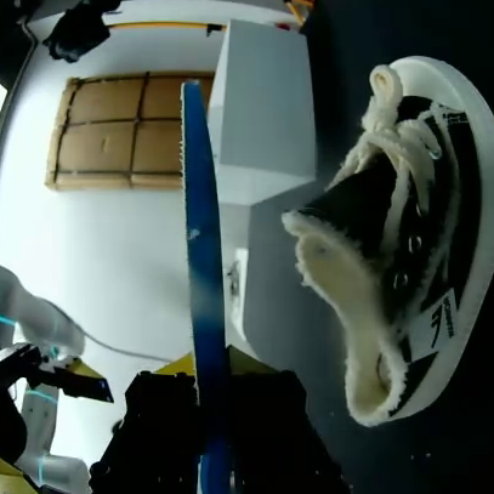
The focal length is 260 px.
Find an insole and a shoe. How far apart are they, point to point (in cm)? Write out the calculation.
Insole: pixel (199, 213), depth ≈ 7.9 cm
Shoe: pixel (412, 249), depth ≈ 8.9 cm
Offset in the image plane ≈ 9.1 cm
Depth offset = 8.9 − 7.9 = 1.0 cm
Total distance = √(offset in the image plane² + depth offset²) = √(9.1² + 1.0²) = 9.2 cm
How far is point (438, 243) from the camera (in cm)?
8.7
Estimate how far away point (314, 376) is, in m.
0.299
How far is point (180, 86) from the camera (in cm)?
136.0
